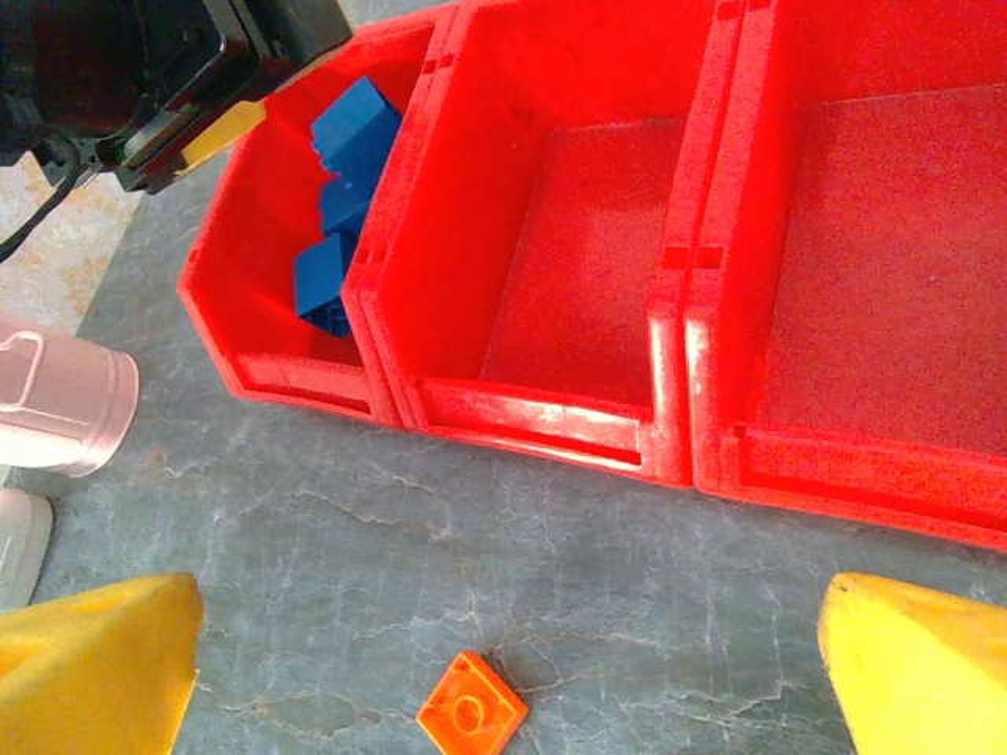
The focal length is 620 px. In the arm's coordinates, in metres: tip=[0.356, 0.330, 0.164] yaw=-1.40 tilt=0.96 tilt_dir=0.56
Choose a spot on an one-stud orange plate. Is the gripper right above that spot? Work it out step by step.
One-stud orange plate: pixel (474, 714)
Where the gripper would land: (714, 621)
Error right in the image ≈ -0.089 m
Error up in the image ≈ -0.031 m
Image right, in the arm's axes = (cos(yaw), sin(yaw)) = (cos(-1.40), sin(-1.40)) = (0.170, -0.985)
Image up, in the arm's axes = (-sin(yaw), cos(yaw)) = (0.985, 0.170)
Move = error right × image right + error up × image up = -0.089 × (0.170, -0.985) + (-0.031) × (0.985, 0.170) = (-0.046, 0.082) m
Goal = tip + move = (0.356, 0.330) + (-0.046, 0.082) = (0.310, 0.412) m
Distance to move = √((-0.046)² + 0.082²) = 0.094 m
Lined up (within 0.02 m)? 0.094 ≥ 0.02, so no
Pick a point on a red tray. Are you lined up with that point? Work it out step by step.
Red tray: pixel (847, 305)
Where the gripper would land: (714, 621)
Error right in the image ≈ 0.062 m
Error up in the image ≈ 0.104 m
Image right, in the arm's axes = (cos(yaw), sin(yaw)) = (cos(-1.40), sin(-1.40)) = (0.170, -0.985)
Image up, in the arm's axes = (-sin(yaw), cos(yaw)) = (0.985, 0.170)
Move = error right × image right + error up × image up = 0.062 × (0.170, -0.985) + 0.104 × (0.985, 0.170) = (0.113, -0.043) m
Goal = tip + move = (0.356, 0.330) + (0.113, -0.043) = (0.469, 0.287) m
Distance to move = √(0.113² + (-0.043)²) = 0.121 m
Lined up (within 0.02 m)? 0.121 ≥ 0.02, so no
